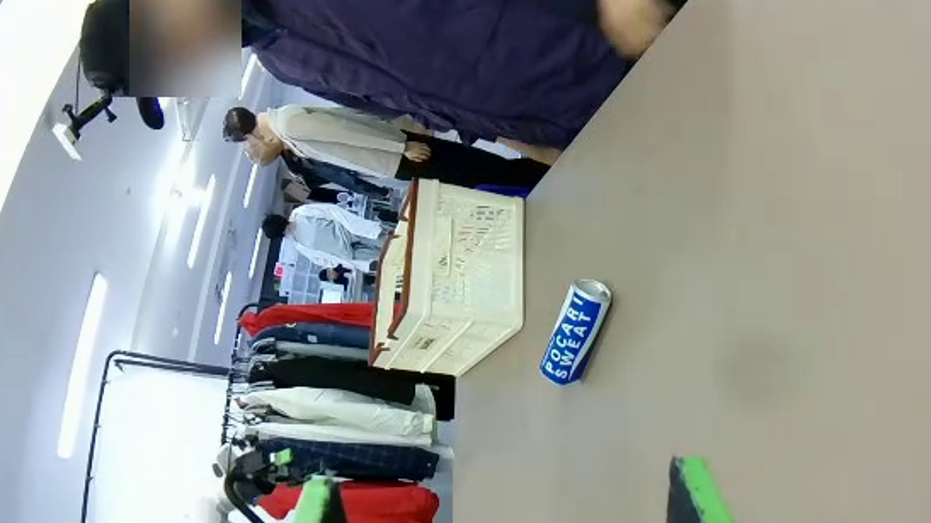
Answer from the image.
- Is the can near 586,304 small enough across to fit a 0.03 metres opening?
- no
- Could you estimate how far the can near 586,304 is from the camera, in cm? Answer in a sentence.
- Along the camera's viewing axis, the can near 586,304 is 73.5 centimetres out.
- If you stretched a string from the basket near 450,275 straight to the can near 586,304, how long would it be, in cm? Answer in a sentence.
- The vector from the basket near 450,275 to the can near 586,304 has a length of 32.9 centimetres.
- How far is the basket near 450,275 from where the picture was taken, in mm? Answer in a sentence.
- Seen from the camera, the basket near 450,275 lies at a depth of 998 millimetres.
